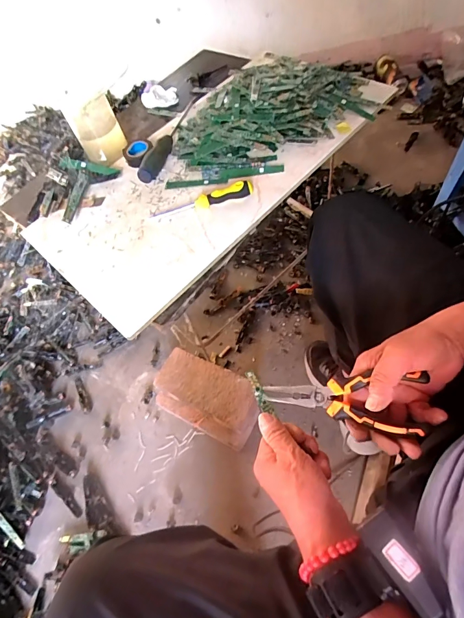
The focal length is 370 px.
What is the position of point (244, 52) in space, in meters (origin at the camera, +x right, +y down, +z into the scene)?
(0.042, -0.856, 1.219)

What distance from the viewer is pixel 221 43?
3.942 feet

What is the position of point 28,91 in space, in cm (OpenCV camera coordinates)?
(-71.6, -76.9, 128.7)

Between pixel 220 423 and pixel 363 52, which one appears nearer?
pixel 220 423

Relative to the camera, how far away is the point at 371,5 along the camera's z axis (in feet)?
3.229

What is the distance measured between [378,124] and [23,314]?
1142mm

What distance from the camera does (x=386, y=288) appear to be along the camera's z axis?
42.0 centimetres

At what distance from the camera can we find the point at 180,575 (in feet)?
1.002

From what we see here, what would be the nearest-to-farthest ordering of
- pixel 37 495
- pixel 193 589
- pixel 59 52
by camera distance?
1. pixel 193 589
2. pixel 37 495
3. pixel 59 52

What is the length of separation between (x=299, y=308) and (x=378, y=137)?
583 mm

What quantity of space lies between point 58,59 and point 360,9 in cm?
95.7

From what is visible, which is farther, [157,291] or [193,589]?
[157,291]

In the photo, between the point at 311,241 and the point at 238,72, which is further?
the point at 238,72

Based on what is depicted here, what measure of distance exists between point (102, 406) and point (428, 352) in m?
0.743

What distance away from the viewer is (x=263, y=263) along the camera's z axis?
0.999 metres

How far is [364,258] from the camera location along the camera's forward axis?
45.0 cm

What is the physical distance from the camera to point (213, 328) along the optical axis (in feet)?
3.065

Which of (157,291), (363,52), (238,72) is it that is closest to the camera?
(157,291)

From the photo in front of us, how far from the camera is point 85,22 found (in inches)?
44.05

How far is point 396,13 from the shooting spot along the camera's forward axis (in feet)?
3.268

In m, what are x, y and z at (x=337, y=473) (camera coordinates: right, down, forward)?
(0.208, 0.326, 0.721)

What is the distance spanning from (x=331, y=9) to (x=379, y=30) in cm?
15.9

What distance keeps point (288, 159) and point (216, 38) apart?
92.7cm
